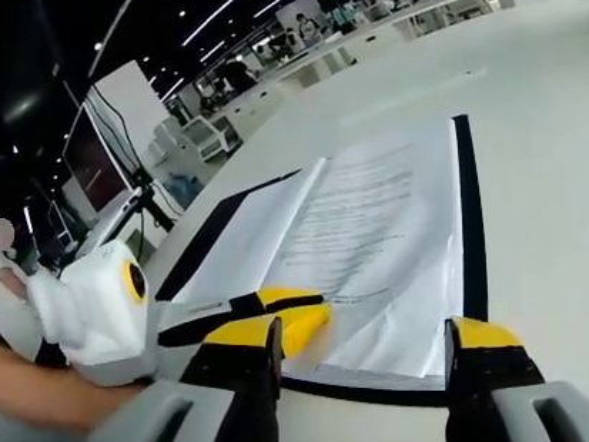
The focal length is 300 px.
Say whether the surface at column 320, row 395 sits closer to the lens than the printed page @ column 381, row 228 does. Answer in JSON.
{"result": true}

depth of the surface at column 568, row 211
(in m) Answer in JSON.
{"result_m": 0.141}

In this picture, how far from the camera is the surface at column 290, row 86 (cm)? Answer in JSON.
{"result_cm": 269.6}

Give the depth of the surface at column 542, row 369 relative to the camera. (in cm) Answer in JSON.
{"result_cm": 9.8}

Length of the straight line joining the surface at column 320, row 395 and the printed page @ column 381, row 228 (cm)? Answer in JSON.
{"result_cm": 14.1}

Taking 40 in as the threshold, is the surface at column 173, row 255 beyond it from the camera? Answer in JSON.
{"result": false}

